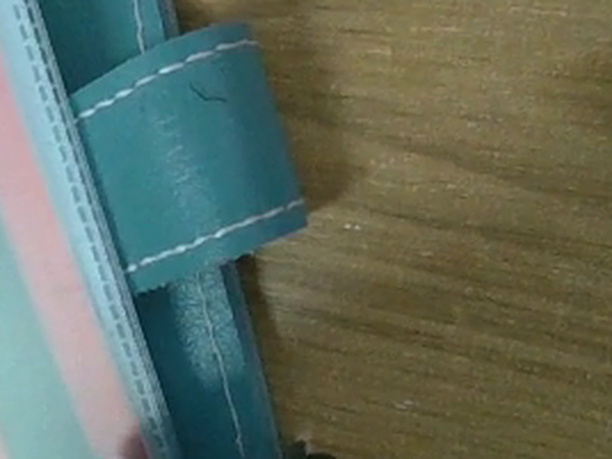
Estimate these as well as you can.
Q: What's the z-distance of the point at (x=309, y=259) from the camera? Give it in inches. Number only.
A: 3.8
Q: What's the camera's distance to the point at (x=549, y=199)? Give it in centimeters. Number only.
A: 8.9
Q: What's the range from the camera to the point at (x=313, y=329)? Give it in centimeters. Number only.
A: 9.6
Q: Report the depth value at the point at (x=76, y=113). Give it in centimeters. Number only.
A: 8.6
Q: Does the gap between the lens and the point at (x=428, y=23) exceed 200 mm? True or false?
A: False.
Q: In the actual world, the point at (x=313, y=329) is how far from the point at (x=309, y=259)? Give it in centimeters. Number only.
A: 0.8
